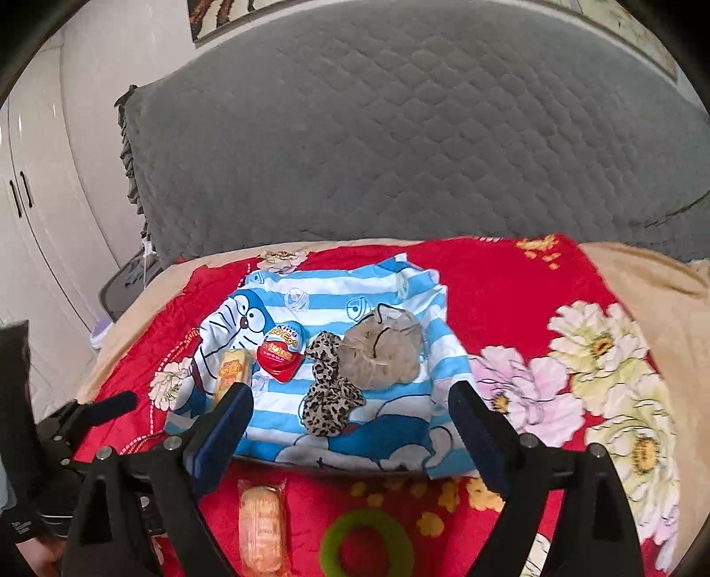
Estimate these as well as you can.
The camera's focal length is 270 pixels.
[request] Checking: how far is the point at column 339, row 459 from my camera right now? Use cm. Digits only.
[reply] 20.0
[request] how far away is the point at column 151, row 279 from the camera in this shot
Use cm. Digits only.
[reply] 67.4
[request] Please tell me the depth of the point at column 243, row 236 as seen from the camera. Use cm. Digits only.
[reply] 61.5
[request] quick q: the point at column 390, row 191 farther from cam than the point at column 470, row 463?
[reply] yes
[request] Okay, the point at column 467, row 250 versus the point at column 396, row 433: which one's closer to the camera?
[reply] point at column 396, row 433
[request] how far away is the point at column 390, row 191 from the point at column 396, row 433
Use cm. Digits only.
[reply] 44.5
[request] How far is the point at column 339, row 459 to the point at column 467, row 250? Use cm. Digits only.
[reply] 37.2
